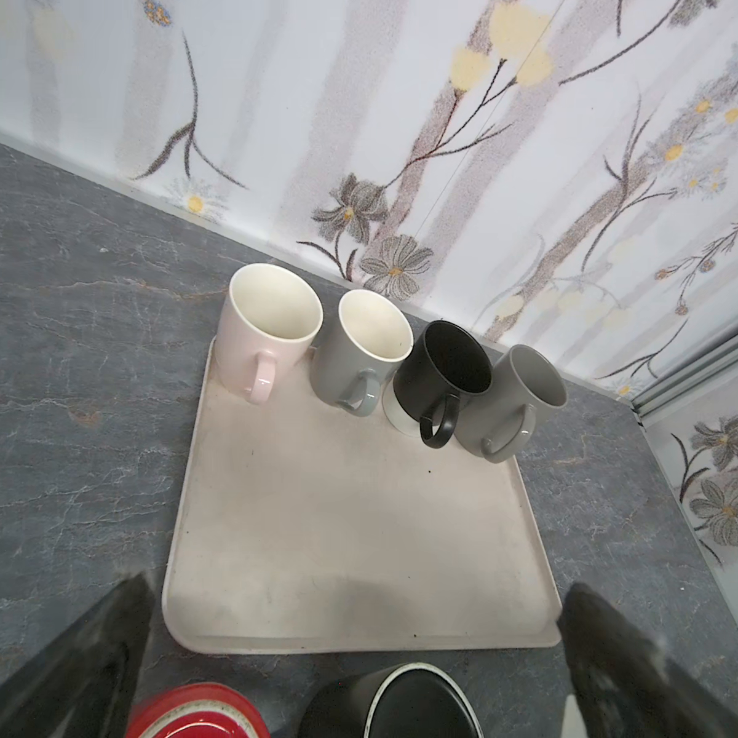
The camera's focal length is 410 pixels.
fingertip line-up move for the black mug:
Right 1.4 inches, then down 6.7 inches
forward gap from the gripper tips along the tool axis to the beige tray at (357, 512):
8.5 inches
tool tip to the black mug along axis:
2.4 inches
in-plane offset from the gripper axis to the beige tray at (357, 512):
Right 0.3 inches, then down 7.6 inches
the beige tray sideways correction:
Right 0.3 inches
